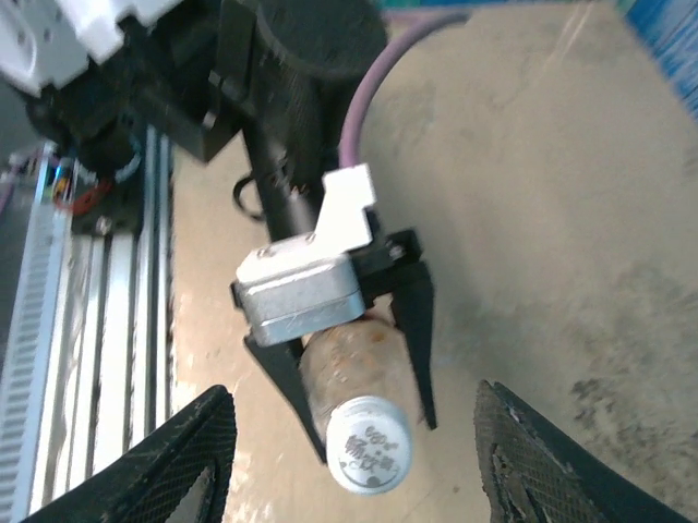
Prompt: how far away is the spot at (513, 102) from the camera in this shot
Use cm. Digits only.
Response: 58.7

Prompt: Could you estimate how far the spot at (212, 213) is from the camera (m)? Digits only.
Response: 0.482

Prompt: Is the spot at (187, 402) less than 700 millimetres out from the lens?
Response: yep

